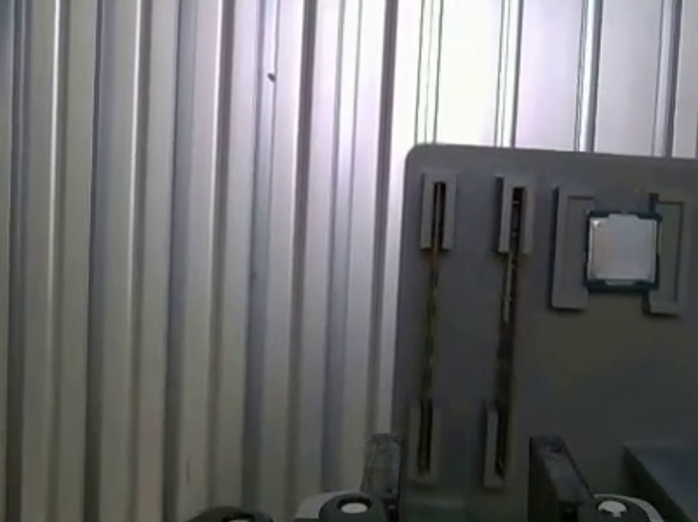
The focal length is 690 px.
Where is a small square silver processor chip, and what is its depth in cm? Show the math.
Pixel: (620, 235)
Endpoints: (622, 213), (622, 287)
Size in the image = 287 - 213 = 74 px
True size: about 3.5 cm
Distance from the camera = focal length * true size / size in the image = 690 * 3.5 / 74 = 32.6 cm
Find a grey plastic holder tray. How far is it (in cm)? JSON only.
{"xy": [617, 369], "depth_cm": 33.7}
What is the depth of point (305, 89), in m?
0.336
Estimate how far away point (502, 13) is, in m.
0.335
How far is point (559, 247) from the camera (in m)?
0.324
